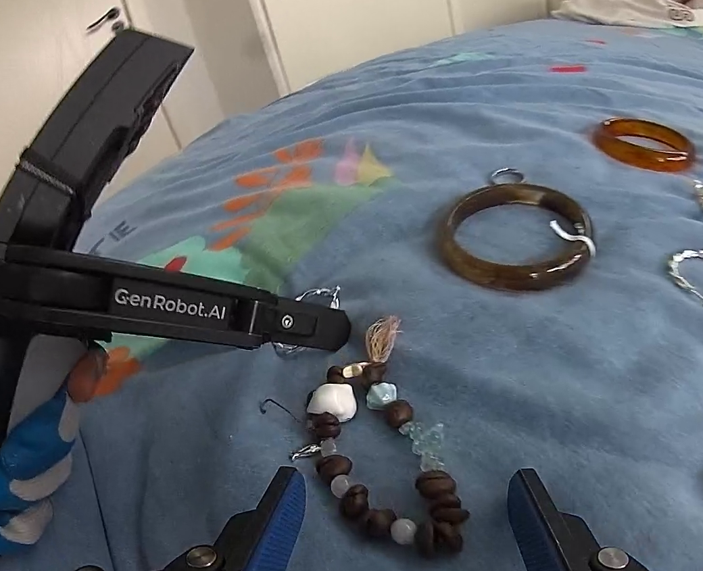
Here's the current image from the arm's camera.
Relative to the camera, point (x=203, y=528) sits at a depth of 4.7 inches.
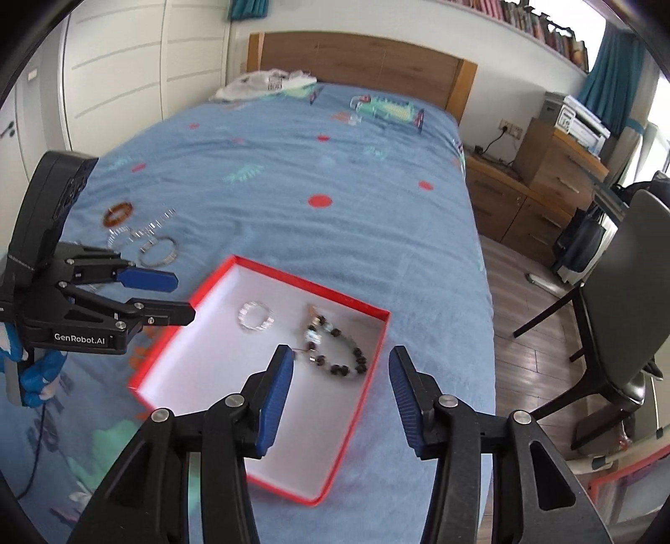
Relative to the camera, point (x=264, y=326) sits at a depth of 11.2 inches.
